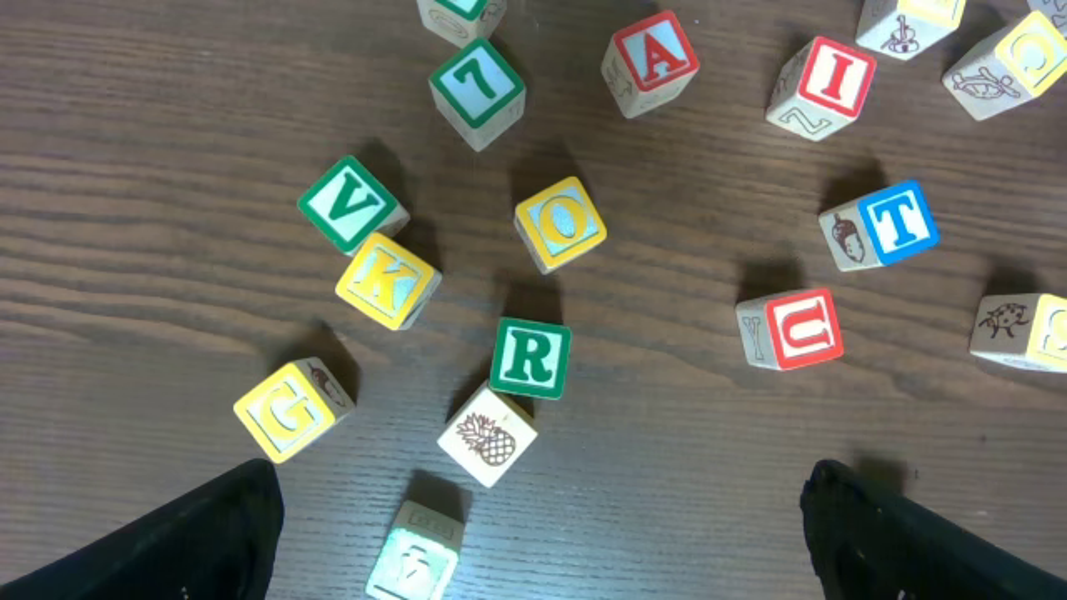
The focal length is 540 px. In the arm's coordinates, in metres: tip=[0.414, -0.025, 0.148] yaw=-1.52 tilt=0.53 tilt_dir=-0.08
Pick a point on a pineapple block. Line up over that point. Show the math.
Pineapple block: at (490, 434)
Going straight down, the gripper lands at: (510, 404)
Error right in the picture ≈ -0.008 m
Error up in the picture ≈ -0.012 m
Picture right, in the arm's axes = (cos(yaw), sin(yaw)) = (cos(-1.52), sin(-1.52)) = (0.051, -0.999)
Picture up, in the arm's axes = (-sin(yaw), cos(yaw)) = (0.999, 0.051)
Move = error right · picture right + error up · picture up = -0.008 · (0.051, -0.999) + (-0.012) · (0.999, 0.051) = (-0.012, 0.007) m
Goal = tip + move = (0.414, -0.025) + (-0.012, 0.007) = (0.402, -0.018) m
Distance to move = √((-0.012)² + 0.007²) = 0.014 m
Lined up already (within 0.02 m)? 0.014 < 0.02, so yes
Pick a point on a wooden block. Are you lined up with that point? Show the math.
Wooden block: at (290, 409)
Going straight down, the gripper lands at: (510, 404)
Error right in the picture ≈ -0.087 m
Error up in the picture ≈ -0.003 m
Picture right, in the arm's axes = (cos(yaw), sin(yaw)) = (cos(-1.52), sin(-1.52)) = (0.051, -0.999)
Picture up, in the arm's axes = (-sin(yaw), cos(yaw)) = (0.999, 0.051)
Move = error right · picture right + error up · picture up = -0.087 · (0.051, -0.999) + (-0.003) · (0.999, 0.051) = (-0.007, 0.087) m
Goal = tip + move = (0.414, -0.025) + (-0.007, 0.087) = (0.407, 0.062) m
Distance to move = √((-0.007)² + 0.087²) = 0.087 m
Lined up (within 0.02 m)? 0.087 ≥ 0.02, so no
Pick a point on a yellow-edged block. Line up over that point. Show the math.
Yellow-edged block: at (561, 227)
Going straight down, the gripper lands at: (510, 404)
Error right in the picture ≈ 0.020 m
Error up in the picture ≈ 0.072 m
Picture right, in the arm's axes = (cos(yaw), sin(yaw)) = (cos(-1.52), sin(-1.52)) = (0.051, -0.999)
Picture up, in the arm's axes = (-sin(yaw), cos(yaw)) = (0.999, 0.051)
Move = error right · picture right + error up · picture up = 0.020 · (0.051, -0.999) + 0.072 · (0.999, 0.051) = (0.073, -0.016) m
Goal = tip + move = (0.414, -0.025) + (0.073, -0.016) = (0.487, -0.041) m
Distance to move = √(0.073² + (-0.016)²) = 0.075 m
Lined up already (within 0.02 m)? 0.075 ≥ 0.02, so no
